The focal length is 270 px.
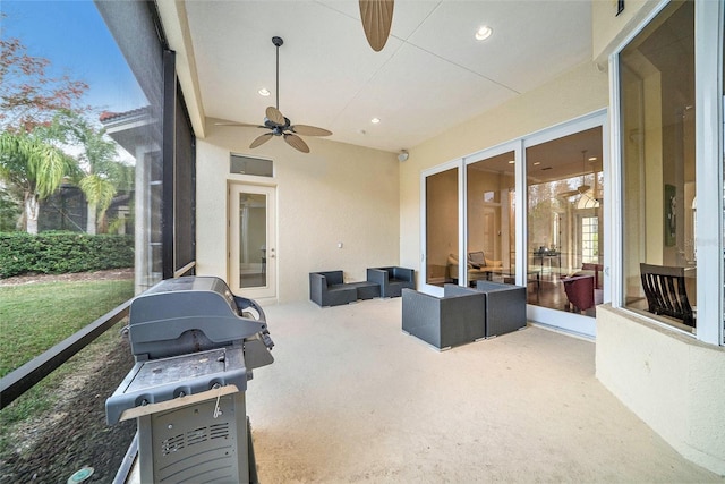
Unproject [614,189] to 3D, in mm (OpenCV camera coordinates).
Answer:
(2210, -457, 2352)

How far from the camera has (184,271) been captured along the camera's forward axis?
11.2 ft

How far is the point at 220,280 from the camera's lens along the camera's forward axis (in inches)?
59.4

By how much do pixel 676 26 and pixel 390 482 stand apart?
3423 millimetres

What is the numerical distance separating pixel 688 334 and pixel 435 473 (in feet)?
5.78

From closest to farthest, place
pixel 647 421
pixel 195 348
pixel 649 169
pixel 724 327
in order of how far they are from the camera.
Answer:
1. pixel 195 348
2. pixel 724 327
3. pixel 647 421
4. pixel 649 169

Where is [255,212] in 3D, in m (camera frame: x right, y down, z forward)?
(-2.09, -0.58, 5.24)

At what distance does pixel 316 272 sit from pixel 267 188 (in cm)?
195

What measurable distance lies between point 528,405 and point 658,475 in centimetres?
68

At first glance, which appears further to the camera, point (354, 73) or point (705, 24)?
point (354, 73)

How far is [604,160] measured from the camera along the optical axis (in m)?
3.27

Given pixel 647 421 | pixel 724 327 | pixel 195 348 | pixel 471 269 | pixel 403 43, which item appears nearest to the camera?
pixel 195 348

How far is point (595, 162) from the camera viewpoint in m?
3.44

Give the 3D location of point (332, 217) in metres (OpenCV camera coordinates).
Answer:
(-0.65, -0.54, 5.84)

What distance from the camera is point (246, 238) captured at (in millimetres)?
5180

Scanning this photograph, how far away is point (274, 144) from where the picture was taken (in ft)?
17.1

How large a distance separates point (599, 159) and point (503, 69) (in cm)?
166

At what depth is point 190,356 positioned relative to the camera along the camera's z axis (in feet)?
3.57

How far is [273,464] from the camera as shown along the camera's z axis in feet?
4.99

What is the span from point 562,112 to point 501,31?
1.49m

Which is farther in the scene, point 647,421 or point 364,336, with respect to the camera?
point 364,336

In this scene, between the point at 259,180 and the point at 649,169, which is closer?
the point at 649,169

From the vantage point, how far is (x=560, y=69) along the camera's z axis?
136 inches
